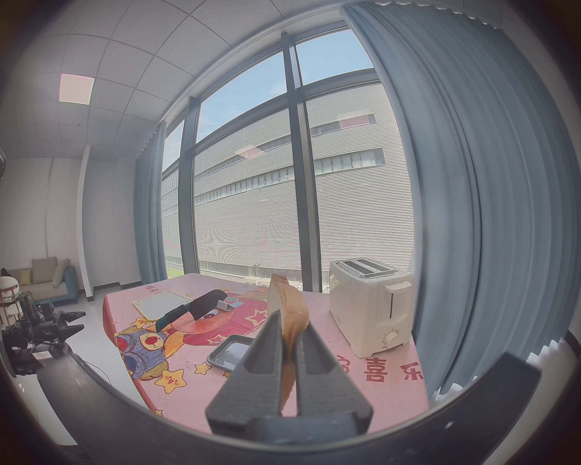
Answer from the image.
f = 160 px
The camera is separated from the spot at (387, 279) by 22.9 cm.
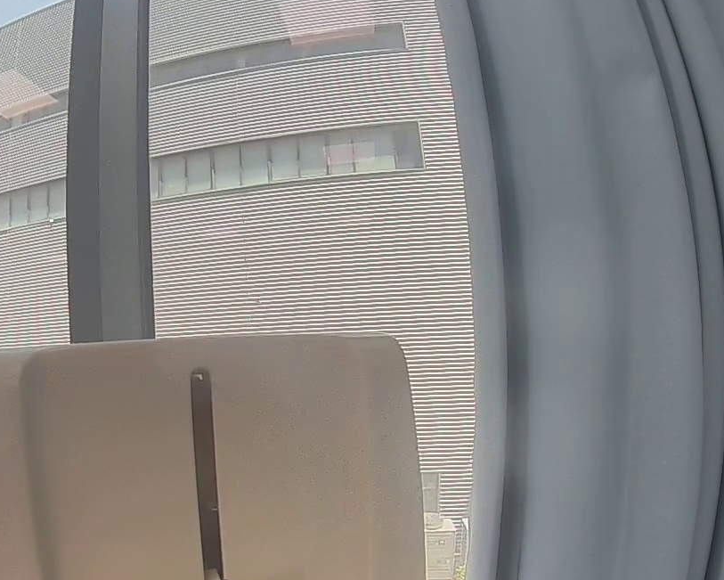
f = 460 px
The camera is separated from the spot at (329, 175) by 67.2 cm.
